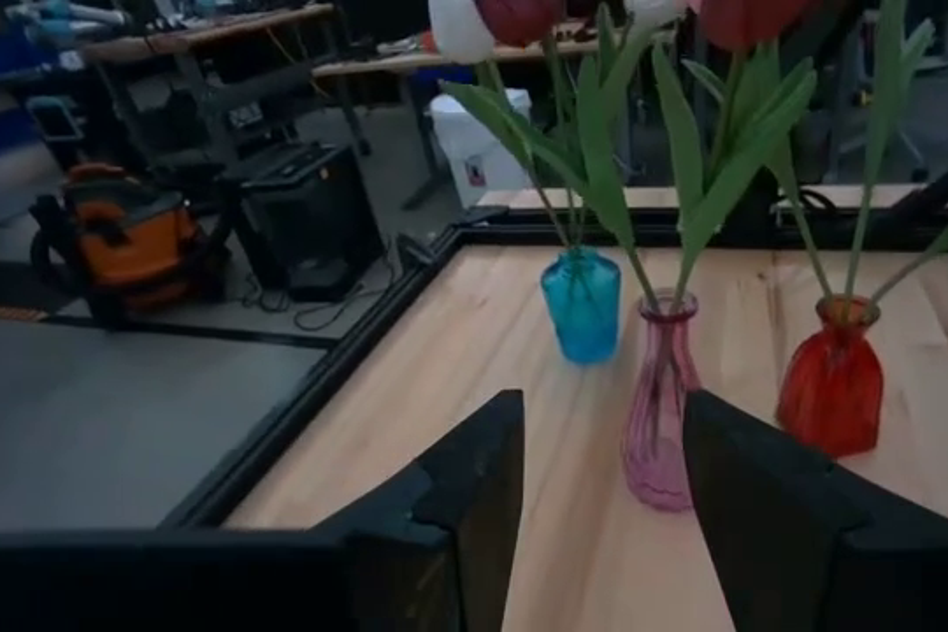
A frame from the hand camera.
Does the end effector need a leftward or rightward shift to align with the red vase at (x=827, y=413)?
right
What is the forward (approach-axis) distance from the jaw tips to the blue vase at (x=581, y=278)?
370 millimeters
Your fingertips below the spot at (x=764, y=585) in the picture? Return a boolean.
false
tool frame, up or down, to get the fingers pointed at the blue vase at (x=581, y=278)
down
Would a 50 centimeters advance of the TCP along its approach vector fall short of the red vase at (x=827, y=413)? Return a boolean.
false
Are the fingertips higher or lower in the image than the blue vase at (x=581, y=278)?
lower
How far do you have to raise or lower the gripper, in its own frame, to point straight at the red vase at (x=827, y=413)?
down 128 millimeters
